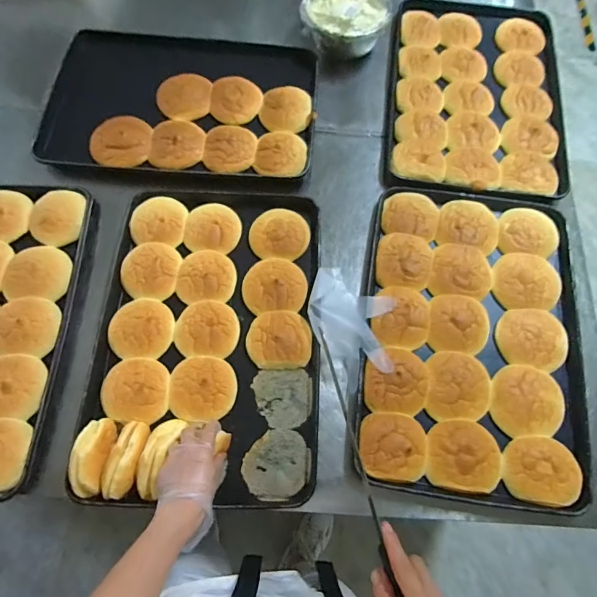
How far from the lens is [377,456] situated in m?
0.648

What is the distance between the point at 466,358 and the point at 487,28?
84.9cm

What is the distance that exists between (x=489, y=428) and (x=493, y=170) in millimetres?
533

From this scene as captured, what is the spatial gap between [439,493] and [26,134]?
1.083 meters

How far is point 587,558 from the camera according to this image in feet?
4.039

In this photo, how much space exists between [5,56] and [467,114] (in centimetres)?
107.7

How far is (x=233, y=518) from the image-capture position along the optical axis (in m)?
1.351

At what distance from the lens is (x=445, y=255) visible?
2.549 feet

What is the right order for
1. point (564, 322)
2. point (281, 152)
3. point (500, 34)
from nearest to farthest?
point (564, 322), point (281, 152), point (500, 34)

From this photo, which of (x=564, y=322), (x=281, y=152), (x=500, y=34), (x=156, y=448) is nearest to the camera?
(x=156, y=448)

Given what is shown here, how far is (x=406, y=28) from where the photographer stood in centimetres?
100.5

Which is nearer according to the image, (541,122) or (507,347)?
(507,347)

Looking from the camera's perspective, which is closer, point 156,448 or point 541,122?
point 156,448

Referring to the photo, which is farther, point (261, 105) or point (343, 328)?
point (261, 105)

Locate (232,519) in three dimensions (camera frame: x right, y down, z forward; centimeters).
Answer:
(-22.2, 74.8, 134.9)

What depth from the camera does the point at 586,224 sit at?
1.661 meters

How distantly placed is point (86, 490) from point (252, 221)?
547mm

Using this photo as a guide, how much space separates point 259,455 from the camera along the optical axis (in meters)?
0.677

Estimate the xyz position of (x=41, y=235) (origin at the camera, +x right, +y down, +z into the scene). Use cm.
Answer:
(-51.3, -12.5, 83.1)

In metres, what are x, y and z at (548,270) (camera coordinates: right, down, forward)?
(0.489, -0.054, 0.761)

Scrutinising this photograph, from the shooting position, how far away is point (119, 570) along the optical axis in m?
0.422

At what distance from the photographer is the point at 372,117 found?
3.064 feet

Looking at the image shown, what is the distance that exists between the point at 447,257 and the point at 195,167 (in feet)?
1.861
